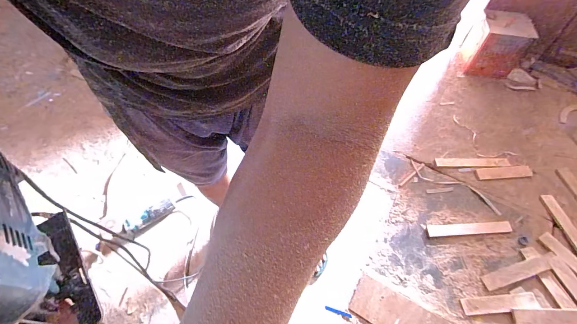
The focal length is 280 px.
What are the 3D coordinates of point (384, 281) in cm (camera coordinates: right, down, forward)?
(33.9, 42.4, 100.6)

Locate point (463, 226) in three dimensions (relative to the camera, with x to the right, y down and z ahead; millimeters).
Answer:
(669, 248, 1088)

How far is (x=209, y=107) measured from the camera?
0.45 meters

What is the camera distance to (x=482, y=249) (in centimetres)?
103.7

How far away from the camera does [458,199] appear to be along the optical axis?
115.3 centimetres

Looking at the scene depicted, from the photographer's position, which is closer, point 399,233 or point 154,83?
point 154,83

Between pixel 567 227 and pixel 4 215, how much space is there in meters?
1.48

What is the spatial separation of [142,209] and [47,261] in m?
0.94

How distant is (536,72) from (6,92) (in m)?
2.87

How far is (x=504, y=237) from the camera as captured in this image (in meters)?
1.03

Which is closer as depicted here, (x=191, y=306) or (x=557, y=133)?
(x=191, y=306)

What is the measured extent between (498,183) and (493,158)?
5.01 inches

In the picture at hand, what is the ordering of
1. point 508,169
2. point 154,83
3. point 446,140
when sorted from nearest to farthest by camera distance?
point 154,83
point 508,169
point 446,140

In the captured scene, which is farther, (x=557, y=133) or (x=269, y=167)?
(x=557, y=133)

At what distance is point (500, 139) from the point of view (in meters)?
1.26

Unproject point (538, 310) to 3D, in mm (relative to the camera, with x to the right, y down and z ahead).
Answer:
(780, 464, 888)

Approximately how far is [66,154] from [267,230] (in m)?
1.63

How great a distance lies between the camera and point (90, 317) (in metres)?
0.27

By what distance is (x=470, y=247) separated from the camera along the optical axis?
104.8 cm

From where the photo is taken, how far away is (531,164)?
1.19 m

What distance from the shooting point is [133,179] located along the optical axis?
49.20 inches

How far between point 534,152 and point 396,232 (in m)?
0.71

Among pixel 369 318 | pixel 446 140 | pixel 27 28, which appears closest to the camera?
pixel 369 318
